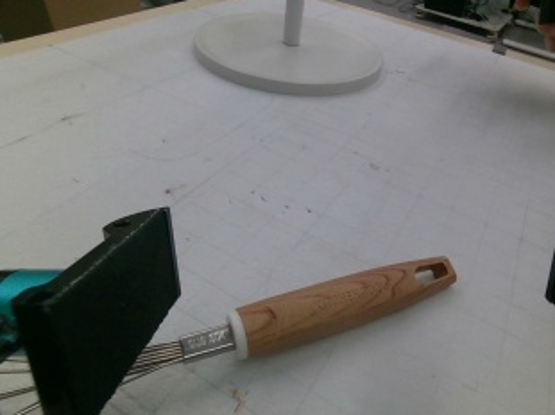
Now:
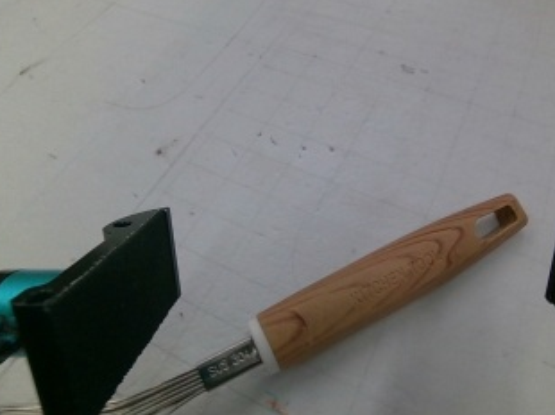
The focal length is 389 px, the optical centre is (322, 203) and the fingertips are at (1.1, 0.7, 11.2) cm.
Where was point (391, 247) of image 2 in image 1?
[349, 277]
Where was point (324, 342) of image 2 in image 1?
[287, 340]
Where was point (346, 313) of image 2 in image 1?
[309, 316]
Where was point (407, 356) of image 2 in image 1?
[353, 367]
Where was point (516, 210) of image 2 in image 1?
[448, 267]
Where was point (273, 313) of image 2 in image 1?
[250, 307]
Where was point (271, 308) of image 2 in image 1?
[248, 305]
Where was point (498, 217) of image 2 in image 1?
[434, 273]
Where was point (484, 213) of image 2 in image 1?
[423, 266]
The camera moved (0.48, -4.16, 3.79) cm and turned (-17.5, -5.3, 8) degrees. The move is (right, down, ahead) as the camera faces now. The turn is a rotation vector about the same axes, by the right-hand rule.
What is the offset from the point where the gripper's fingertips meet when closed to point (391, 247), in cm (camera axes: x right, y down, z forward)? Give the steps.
Match in image 1: (349, 277)
Lens distortion: small
Corrected for the turn = (349, 277) rotated by (17.5, 5.3, -8) degrees = (387, 151)
Disparity in y = 151 - 247 = -96 px
Pixels from centre = 151 - 203 = -52 px
Depth = (focal length * move down - pixels from centre * move ahead) / disparity = (389 * (-4.16) - (-52) * 3.79) / (-96) = (-1618.24 - (-197.08)) / (-96) = -1421.16 / (-96) = 14.8 cm
Right of the camera = (x - centre x) * depth / focal length = (391 - 322) * 14.8 / 389 = 2.6 cm
Down from the camera = (y - centre y) * depth / focal length = (247 - 203) * 14.8 / 389 = 1.7 cm
Offset = (right, down, depth) - fingertips = (2.6, 1.7, 14.8) - (1.1, 0.7, 11.2) = (1.5, 1.0, 3.6) cm
Would closing now pinch that exact spot? no
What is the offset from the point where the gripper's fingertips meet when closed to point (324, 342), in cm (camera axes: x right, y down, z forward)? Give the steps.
Match in image 1: (287, 340)
Lens distortion: small
Corrected for the turn = (287, 340) rotated by (17.5, 5.3, -8) degrees = (334, 217)
Disparity in y = 217 - 342 = -125 px
Pixels from centre = 217 - 203 = 14 px
Depth = (focal length * move down - pixels from centre * move ahead) / disparity = (389 * (-4.16) - 14 * 3.79) / (-125) = (-1618.24 - 53.06) / (-125) = -1671.3 / (-125) = 13.4 cm
Right of the camera = (x - centre x) * depth / focal length = (324 - 322) * 13.4 / 389 = 0.1 cm
Down from the camera = (y - centre y) * depth / focal length = (342 - 203) * 13.4 / 389 = 4.8 cm
Offset = (right, down, depth) - fingertips = (0.1, 4.8, 13.4) - (1.1, 0.7, 11.2) = (-1.0, 4.1, 2.2) cm
Would closing now pinch that exact spot? no
